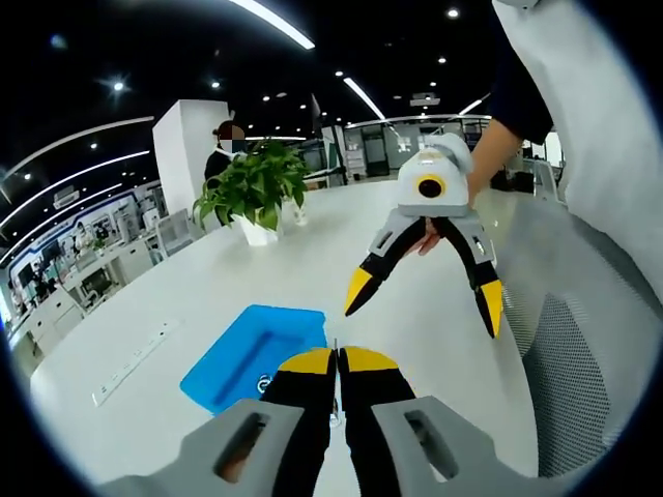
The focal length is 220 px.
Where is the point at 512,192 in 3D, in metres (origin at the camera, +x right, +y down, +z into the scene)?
(4.115, -1.340, 3.742)

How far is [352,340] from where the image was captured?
10.75 inches

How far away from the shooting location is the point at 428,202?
19.9 cm

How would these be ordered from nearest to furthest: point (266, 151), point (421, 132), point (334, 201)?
point (266, 151), point (334, 201), point (421, 132)

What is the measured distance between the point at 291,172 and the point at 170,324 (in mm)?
513

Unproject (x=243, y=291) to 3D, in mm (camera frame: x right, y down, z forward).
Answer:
(-200, 91, 441)

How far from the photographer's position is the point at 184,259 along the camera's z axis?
754 millimetres

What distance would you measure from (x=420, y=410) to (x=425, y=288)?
32.2 cm

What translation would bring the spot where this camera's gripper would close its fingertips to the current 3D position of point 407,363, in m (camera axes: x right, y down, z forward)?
(0.079, 0.073, 0.102)

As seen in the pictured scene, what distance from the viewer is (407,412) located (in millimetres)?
50

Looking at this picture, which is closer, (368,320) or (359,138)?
(368,320)

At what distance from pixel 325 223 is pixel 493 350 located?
0.701m

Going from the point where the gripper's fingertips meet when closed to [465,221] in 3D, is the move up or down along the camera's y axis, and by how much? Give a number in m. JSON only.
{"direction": "up", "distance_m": 0.088}

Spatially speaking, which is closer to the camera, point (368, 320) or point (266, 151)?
point (368, 320)

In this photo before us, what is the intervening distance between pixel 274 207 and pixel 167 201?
3516mm

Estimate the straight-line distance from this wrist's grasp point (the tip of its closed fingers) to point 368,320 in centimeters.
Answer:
19.8

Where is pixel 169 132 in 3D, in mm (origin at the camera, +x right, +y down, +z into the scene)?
(-2543, -1797, 2249)

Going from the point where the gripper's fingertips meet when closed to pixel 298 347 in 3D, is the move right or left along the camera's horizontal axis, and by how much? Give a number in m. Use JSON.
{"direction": "left", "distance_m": 0.053}

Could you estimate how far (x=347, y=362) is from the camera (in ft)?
0.299

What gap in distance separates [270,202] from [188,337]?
421mm

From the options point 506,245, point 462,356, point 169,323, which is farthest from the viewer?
point 169,323

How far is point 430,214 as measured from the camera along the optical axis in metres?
0.212

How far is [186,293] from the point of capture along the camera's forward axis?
468 millimetres

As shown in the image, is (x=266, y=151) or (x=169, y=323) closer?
(x=169, y=323)

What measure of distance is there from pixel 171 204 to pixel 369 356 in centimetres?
390.1

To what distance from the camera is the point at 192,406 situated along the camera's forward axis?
6.93 inches

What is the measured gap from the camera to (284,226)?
88.9cm
